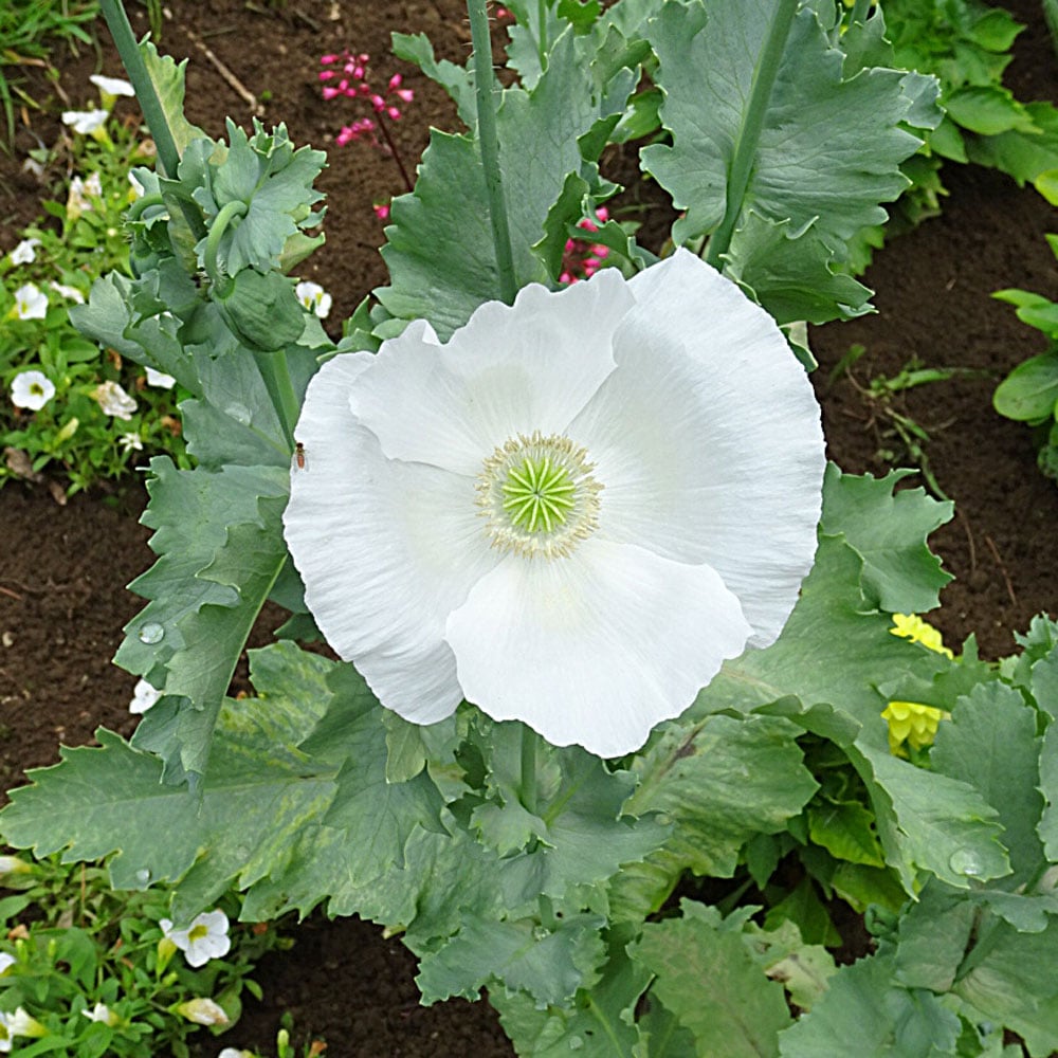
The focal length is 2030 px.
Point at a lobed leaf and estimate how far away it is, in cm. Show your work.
Location: (200, 594)
Opposite edges: (168, 765), (229, 467)
Size in pixels = sqrt((229 - 168)**2 + (765 - 467)**2) = 304 px
True size ~ 7.1 cm
Depth = focal length * true size / size in pixels = 2030 * 7.1 / 304 = 47.4 cm
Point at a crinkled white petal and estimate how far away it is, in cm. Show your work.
Location: (709, 438)
Opposite edges: (661, 263), (766, 644)
Size in pixels = sqrt((766 - 661)**2 + (644 - 263)**2) = 395 px
True size ~ 8.0 cm
Depth = focal length * true size / size in pixels = 2030 * 8.0 / 395 = 41.1 cm
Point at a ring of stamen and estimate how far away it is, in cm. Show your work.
Location: (539, 495)
Opposite edges: (521, 434), (557, 557)
Size in pixels = sqrt((557 - 521)**2 + (557 - 434)**2) = 128 px
True size ~ 2.7 cm
Depth = focal length * true size / size in pixels = 2030 * 2.7 / 128 = 42.8 cm
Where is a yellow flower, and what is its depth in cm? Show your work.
Location: (918, 633)
Opposite edges: (893, 617), (953, 655)
Size in pixels = sqrt((953 - 893)**2 + (655 - 617)**2) = 71 px
True size ~ 2.5 cm
Depth = focal length * true size / size in pixels = 2030 * 2.5 / 71 = 71.5 cm
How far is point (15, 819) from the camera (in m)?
0.555
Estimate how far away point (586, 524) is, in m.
0.425
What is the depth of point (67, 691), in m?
0.760
